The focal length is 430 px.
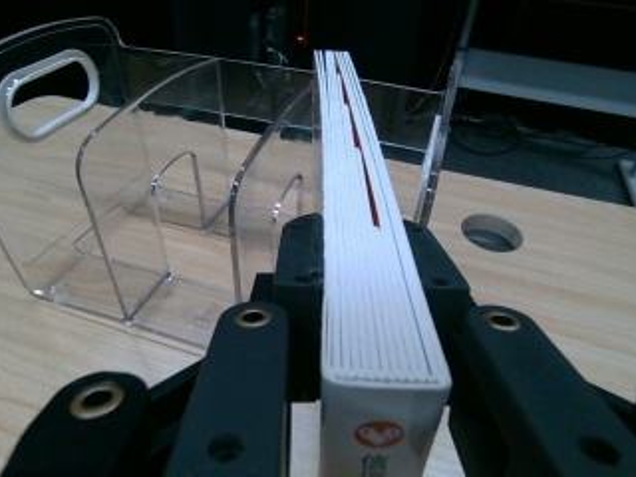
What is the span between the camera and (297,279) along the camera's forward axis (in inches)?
3.06

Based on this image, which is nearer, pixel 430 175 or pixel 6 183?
pixel 430 175

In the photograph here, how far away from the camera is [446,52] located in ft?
5.258

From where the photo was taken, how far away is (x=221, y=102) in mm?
313

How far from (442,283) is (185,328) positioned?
225mm

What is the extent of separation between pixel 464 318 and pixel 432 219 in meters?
0.306

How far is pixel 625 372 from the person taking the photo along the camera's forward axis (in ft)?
0.854

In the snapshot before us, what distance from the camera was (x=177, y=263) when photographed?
0.318m

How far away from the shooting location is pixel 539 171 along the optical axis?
166.9 centimetres

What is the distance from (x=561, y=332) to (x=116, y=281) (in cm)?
28.0

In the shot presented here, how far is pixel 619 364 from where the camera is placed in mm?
264

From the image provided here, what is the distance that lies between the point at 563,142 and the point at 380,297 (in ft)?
6.911

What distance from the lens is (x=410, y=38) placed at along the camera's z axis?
56.31 inches

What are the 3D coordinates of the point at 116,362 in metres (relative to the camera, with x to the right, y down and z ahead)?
(-0.120, 0.074, 0.254)

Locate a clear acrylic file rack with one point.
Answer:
(126, 199)

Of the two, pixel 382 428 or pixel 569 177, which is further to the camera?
pixel 569 177

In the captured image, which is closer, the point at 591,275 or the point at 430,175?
the point at 430,175

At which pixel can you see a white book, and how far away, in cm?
(374,289), 7.5 cm

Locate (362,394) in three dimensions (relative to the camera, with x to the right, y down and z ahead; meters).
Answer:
(0.006, 0.022, 0.060)
